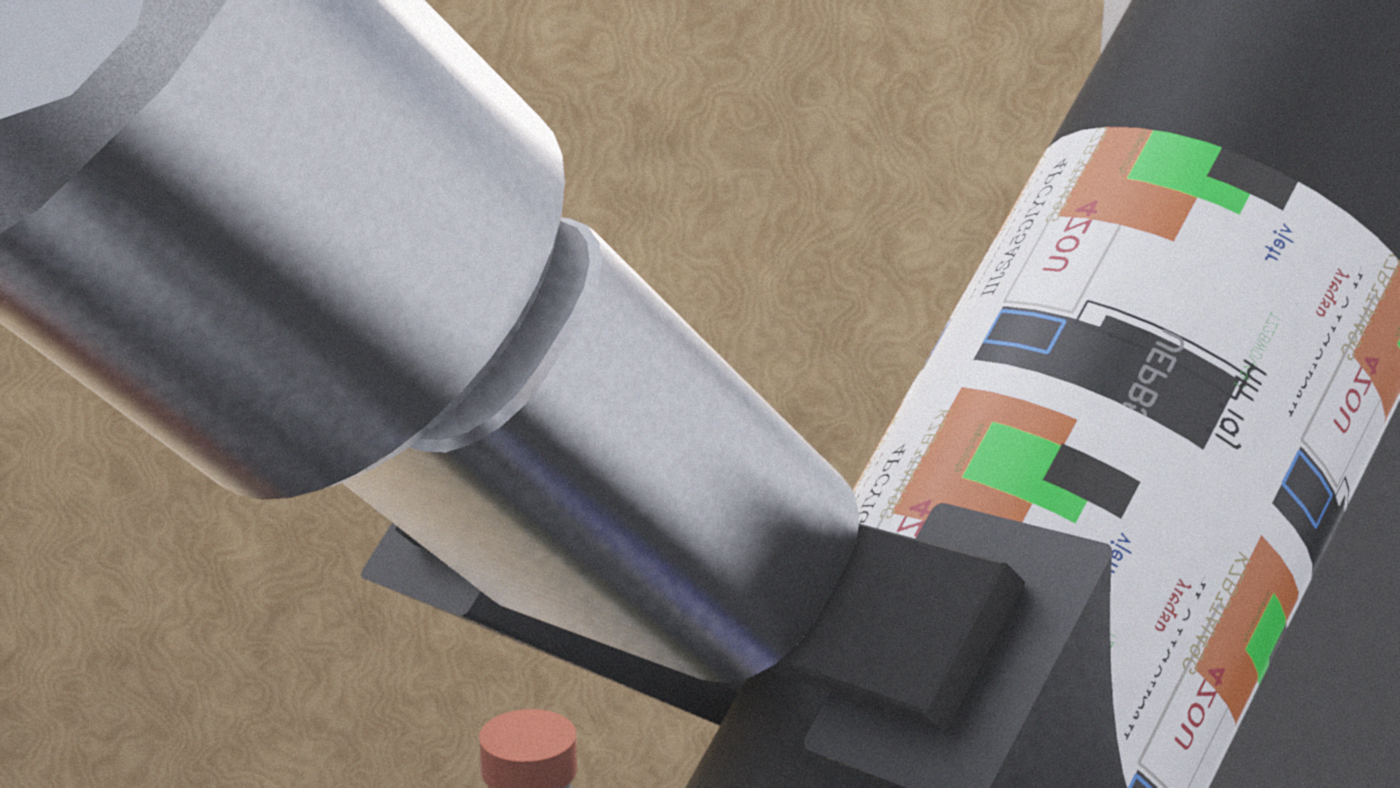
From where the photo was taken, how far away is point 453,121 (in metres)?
0.251

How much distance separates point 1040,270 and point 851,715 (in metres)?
0.111

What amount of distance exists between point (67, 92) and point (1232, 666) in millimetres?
219

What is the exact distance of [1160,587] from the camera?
1.129ft

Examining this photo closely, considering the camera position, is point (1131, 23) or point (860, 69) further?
point (860, 69)

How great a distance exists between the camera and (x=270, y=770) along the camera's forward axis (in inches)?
43.91

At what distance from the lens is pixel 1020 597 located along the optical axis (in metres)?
0.281

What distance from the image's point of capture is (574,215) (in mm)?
1005

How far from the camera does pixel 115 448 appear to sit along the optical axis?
1042 millimetres

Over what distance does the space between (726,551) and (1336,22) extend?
0.164 metres

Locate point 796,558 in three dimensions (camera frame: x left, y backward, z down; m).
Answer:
(-0.013, -0.286, 0.021)

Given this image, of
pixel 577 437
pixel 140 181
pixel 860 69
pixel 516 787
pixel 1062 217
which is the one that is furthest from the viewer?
pixel 860 69

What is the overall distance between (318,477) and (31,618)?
0.869 meters

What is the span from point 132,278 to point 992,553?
117 mm

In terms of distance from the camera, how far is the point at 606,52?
975 millimetres

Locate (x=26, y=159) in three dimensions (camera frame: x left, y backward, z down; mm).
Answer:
(65, -213, -23)

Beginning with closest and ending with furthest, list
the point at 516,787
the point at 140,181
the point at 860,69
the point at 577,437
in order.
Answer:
the point at 140,181, the point at 577,437, the point at 516,787, the point at 860,69

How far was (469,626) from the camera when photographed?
3.567 feet

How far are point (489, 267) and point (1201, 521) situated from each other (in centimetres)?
14.4

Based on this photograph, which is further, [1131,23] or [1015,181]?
[1015,181]

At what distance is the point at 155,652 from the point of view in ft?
3.562

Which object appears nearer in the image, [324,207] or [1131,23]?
[324,207]

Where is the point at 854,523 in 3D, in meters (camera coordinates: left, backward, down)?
(-0.021, -0.295, 0.017)
